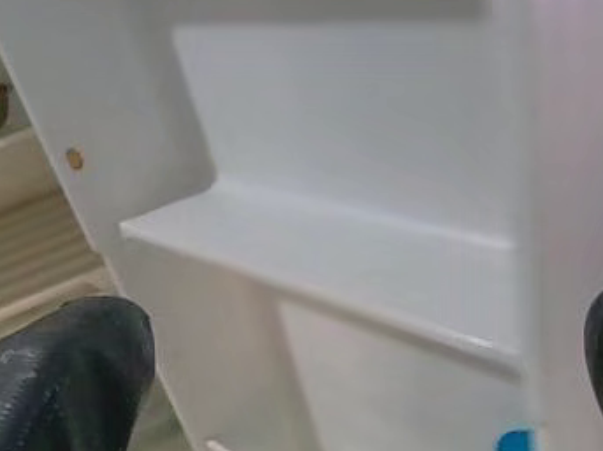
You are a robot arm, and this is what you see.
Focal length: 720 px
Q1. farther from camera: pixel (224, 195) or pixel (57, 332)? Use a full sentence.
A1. Of the pair pixel (224, 195) and pixel (57, 332), the one farther out is pixel (224, 195).

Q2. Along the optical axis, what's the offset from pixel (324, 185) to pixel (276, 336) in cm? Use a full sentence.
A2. Pixel (276, 336) sits deeper in the scene than pixel (324, 185), by 15.4 centimeters.

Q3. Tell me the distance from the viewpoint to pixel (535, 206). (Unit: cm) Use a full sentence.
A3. Seen from the camera, pixel (535, 206) lies at a depth of 21.9 centimeters.

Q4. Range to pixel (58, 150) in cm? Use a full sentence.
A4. From where the picture was taken, pixel (58, 150) is about 48.0 centimeters away.

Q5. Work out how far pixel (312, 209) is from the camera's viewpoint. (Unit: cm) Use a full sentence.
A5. Pixel (312, 209) appears at a camera distance of 43.0 centimeters.

